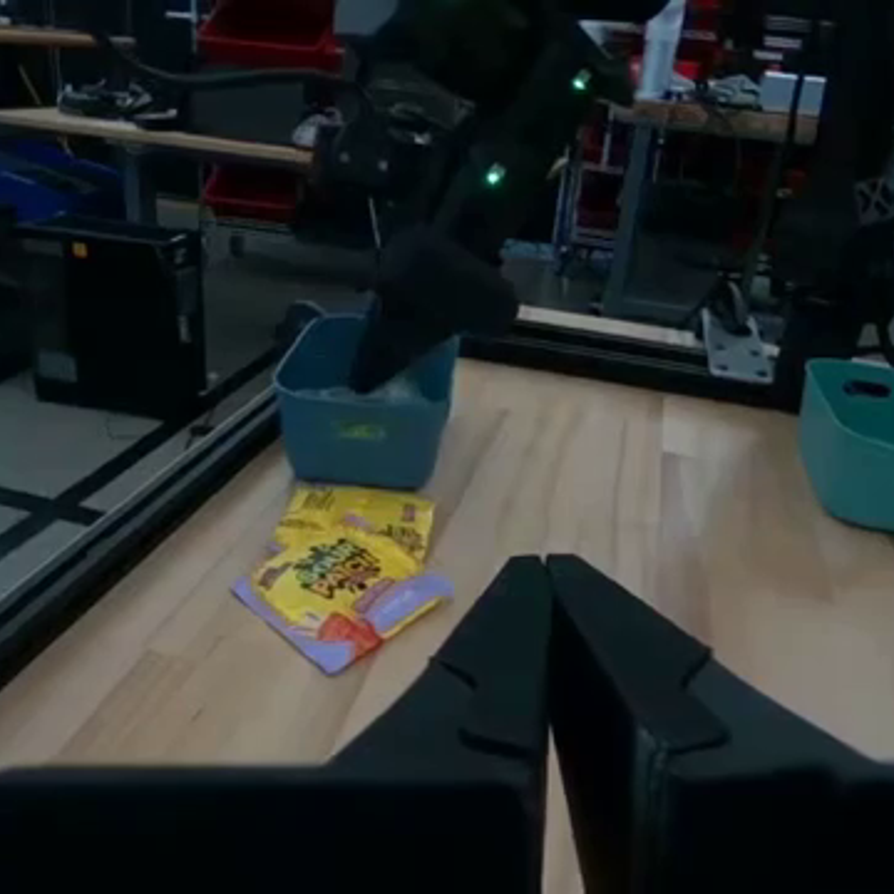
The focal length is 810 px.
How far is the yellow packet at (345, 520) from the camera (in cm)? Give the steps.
Real size ~ 7.7 cm
Endpoints: (286, 512), (431, 533)
Size in pixels = sqrt((431 - 286)**2 + (533 - 512)**2) = 147 px
Distance = focal length * real size / size in pixels = 810 * 7.7 / 147 = 42.4 cm
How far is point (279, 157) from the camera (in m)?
2.325
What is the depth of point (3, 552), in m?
1.753
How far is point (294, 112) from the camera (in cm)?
242.4
